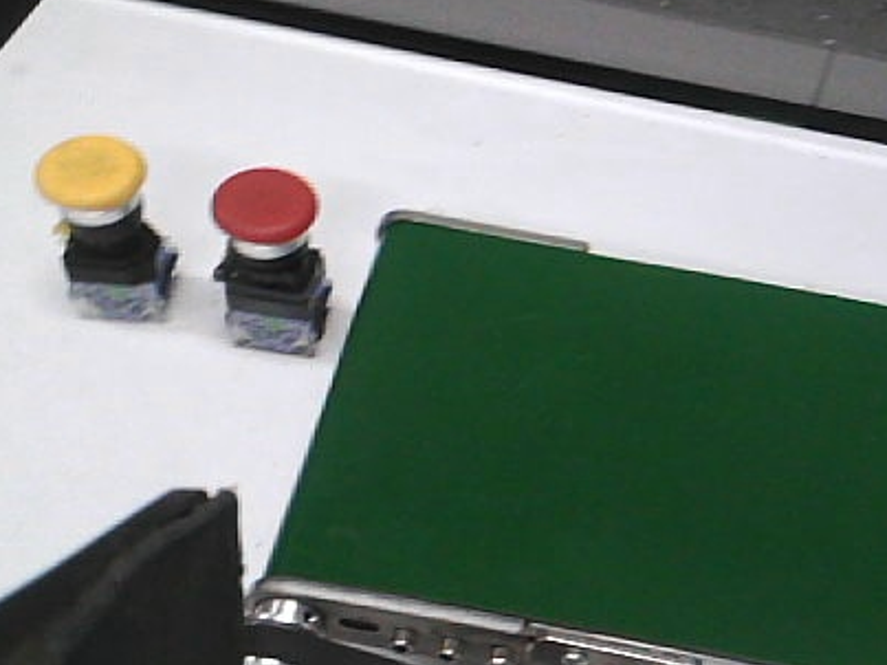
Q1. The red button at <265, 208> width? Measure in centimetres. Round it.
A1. 4 cm or so.

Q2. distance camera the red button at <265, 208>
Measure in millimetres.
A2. About 397 mm from the camera.

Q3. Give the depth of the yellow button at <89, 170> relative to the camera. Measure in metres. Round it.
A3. The depth is 0.40 m.

